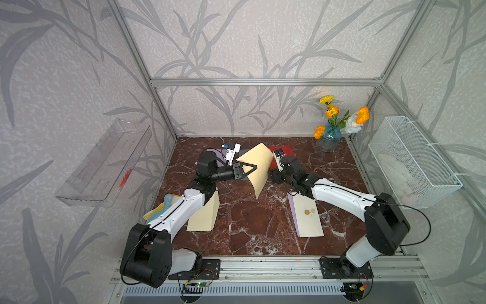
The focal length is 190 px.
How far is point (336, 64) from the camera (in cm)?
91.7
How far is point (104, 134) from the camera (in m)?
0.695
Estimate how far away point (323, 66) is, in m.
0.931
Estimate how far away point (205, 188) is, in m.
0.614
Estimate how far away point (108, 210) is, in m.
0.725
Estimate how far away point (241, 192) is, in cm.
97.5
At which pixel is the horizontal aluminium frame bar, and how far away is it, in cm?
(153, 82), 95.0 cm
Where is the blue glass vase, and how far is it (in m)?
(330, 140), 1.075 m
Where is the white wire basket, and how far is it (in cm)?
(417, 173), 63.3 cm
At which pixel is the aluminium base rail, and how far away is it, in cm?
(392, 269), 76.4 cm
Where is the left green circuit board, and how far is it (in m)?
(200, 284), 0.715 m
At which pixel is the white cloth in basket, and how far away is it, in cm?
(401, 178), 77.7 cm
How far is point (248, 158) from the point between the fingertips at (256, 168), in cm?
5.2
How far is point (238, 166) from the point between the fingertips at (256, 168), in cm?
9.3
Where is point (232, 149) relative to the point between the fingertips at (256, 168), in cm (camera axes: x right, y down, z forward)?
-9.1, -7.4, -2.6
